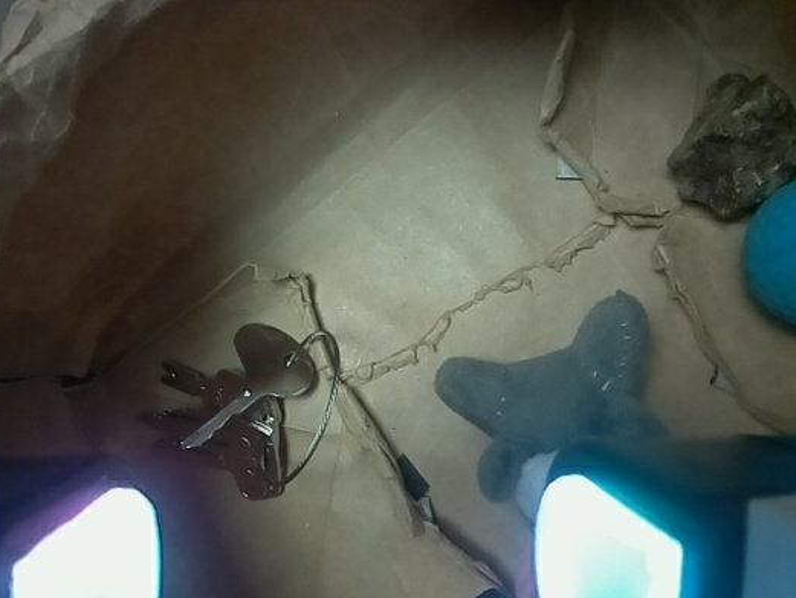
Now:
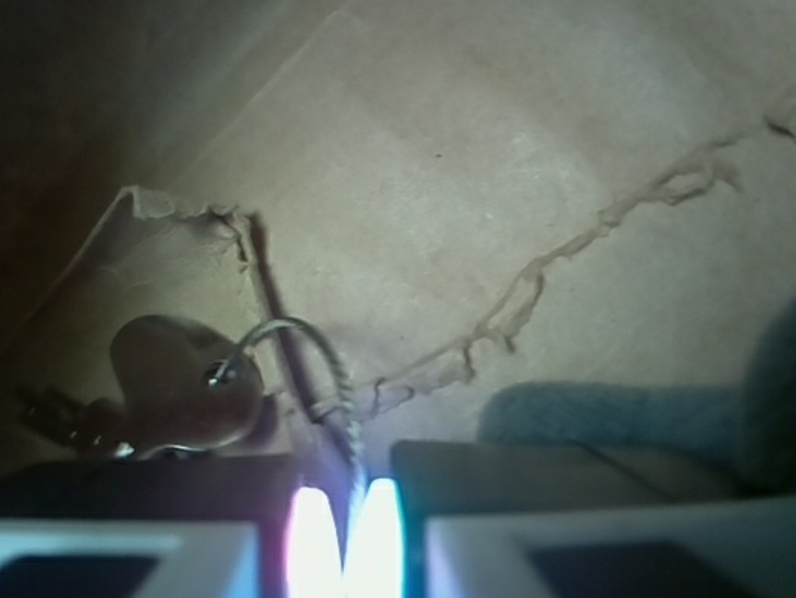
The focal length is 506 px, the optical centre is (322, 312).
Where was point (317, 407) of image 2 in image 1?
[342, 375]
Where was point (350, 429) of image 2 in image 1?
[359, 386]
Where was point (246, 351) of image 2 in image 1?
[305, 346]
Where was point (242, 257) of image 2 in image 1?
[303, 299]
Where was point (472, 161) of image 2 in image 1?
[421, 263]
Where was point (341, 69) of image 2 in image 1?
[358, 206]
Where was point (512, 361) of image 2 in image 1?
[435, 356]
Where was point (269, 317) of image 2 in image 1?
[317, 330]
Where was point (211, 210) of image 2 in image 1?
[290, 275]
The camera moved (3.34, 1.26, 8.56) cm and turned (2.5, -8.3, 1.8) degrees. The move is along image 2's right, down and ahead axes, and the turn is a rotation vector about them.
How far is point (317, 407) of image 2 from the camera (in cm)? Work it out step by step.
Same point in image 1: (342, 375)
Lens distortion: small
Without the rotation = (342, 375) rotated by (-2.5, 8.3, -1.8) degrees = (419, 397)
Shift in x = 419 - 317 = 102 px
Pixels from centre = 419 - 322 = 97 px
Depth = (focal length * move right - pixels from centre * move ahead) / shift = (506 * 3.34 - 97 * 8.56) / 102 = (1690.04 - 830.32) / 102 = 859.72 / 102 = 8.4 cm
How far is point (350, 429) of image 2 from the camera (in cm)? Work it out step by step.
Same point in image 1: (359, 386)
Lens distortion: small
Without the rotation = (359, 386) rotated by (-2.5, 8.3, -1.8) degrees = (437, 408)
Shift in x = 437 - 350 = 87 px
Pixels from centre = 437 - 322 = 115 px
Depth = (focal length * move right - pixels from centre * move ahead) / shift = (506 * 3.34 - 115 * 8.56) / 87 = (1690.04 - 984.4) / 87 = 705.64 / 87 = 8.1 cm
